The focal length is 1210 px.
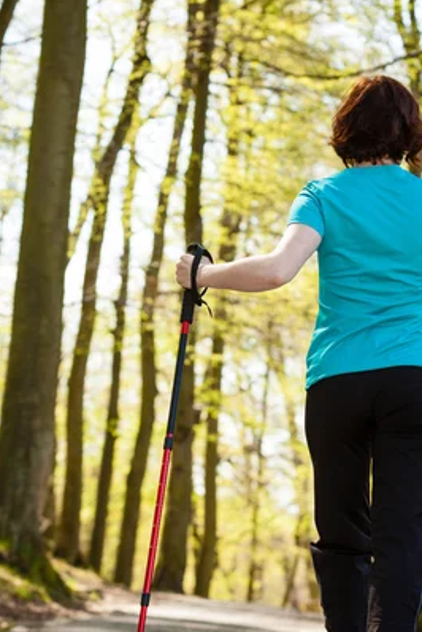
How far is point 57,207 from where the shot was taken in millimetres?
13896

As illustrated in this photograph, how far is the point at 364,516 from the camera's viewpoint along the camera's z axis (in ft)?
14.9

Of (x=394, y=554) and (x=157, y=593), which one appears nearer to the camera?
(x=394, y=554)

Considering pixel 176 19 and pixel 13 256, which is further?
pixel 13 256

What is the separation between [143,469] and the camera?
80.0 ft

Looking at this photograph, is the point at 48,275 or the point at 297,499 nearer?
the point at 48,275

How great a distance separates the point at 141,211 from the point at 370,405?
22.5m

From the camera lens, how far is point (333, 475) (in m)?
4.46

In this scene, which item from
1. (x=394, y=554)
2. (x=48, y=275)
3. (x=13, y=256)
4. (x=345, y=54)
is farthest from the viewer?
(x=13, y=256)

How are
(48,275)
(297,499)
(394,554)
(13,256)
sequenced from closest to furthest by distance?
(394,554) < (48,275) < (13,256) < (297,499)

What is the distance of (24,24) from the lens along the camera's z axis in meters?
21.6

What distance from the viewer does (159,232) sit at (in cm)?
2481

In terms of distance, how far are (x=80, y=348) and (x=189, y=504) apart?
11.6 feet

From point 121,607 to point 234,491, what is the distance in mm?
30780

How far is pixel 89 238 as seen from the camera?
22.7 meters

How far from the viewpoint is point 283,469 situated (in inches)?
1585

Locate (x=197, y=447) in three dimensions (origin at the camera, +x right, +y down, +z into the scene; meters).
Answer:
(-0.47, 4.53, 41.93)

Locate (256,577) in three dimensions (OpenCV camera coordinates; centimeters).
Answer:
(174, 1006, 4649)

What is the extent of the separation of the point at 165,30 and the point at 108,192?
307cm

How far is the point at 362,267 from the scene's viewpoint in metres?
4.38

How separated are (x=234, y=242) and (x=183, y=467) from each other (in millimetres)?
5349

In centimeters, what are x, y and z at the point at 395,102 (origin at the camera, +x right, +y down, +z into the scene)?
(67, -78, 446)

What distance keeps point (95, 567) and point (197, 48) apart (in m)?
10.5
